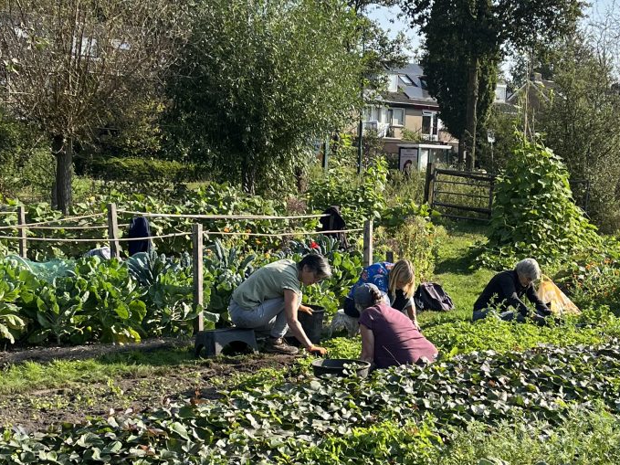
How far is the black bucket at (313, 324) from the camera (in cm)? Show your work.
Endpoints: (315, 305), (315, 344)
Physical span ≈ 35.9 cm
Span in pixels = 344 - 305 = 39 px
Focal length ≈ 880 px
Depth = focal length × physical span / span in pixels = 880 × 35.9 / 39 = 810.1 cm
